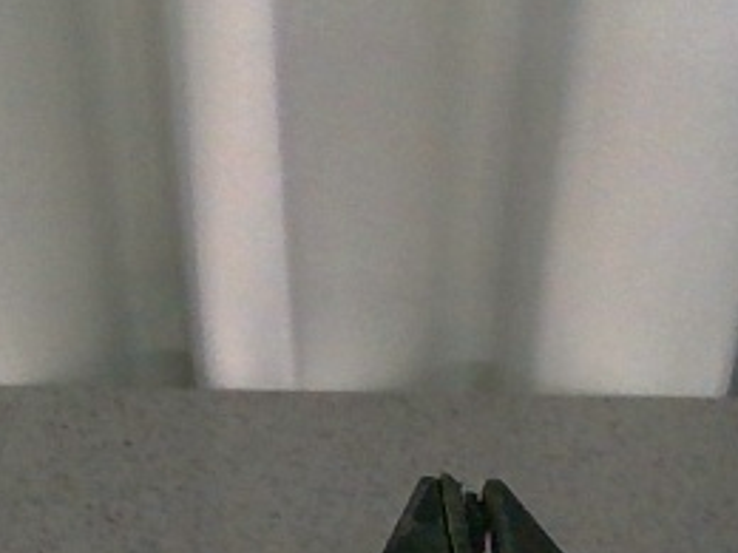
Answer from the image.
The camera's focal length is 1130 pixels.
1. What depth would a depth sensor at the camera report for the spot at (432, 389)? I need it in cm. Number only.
58.7
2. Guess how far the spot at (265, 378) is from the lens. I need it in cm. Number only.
54.5
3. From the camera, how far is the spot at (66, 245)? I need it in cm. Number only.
52.6
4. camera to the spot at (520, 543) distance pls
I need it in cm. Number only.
8.8
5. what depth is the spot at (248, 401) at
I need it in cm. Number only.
54.4
